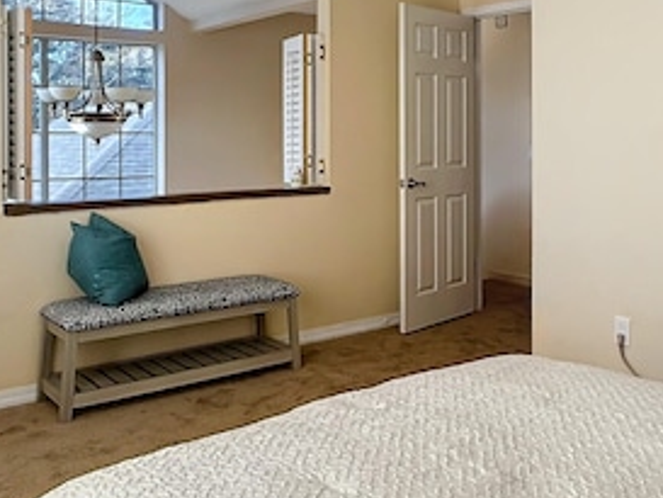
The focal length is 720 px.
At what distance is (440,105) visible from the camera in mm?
4602

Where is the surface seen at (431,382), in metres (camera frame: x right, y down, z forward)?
(0.27, 0.34, 1.99)

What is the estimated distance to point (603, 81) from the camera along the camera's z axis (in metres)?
3.14

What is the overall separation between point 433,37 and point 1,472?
3250 millimetres

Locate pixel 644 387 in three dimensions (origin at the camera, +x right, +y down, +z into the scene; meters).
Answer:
(0.82, 0.35, 1.89)

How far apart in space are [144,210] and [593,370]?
101 inches

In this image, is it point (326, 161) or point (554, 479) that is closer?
point (554, 479)

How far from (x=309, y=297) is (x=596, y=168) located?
1.95m

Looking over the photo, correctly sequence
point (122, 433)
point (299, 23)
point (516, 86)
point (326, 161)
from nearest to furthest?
point (122, 433), point (326, 161), point (516, 86), point (299, 23)

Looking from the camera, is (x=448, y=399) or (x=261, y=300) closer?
(x=448, y=399)

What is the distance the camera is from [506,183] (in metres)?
6.12

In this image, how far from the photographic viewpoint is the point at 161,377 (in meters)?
3.66

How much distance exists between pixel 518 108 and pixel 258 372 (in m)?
3.30

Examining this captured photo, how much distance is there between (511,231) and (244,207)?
2.82 metres

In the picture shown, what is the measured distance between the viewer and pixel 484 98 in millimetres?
6176

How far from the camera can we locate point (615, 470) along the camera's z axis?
58.5 inches

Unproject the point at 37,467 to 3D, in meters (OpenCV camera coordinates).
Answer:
(-1.08, 0.78, 3.00)

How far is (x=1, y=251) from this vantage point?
3.53 meters

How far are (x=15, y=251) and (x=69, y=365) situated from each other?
639 millimetres

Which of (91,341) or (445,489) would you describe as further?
(91,341)

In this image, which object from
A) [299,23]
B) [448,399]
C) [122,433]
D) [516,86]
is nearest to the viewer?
[448,399]

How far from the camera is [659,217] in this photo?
3.02 meters

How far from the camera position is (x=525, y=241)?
6032mm
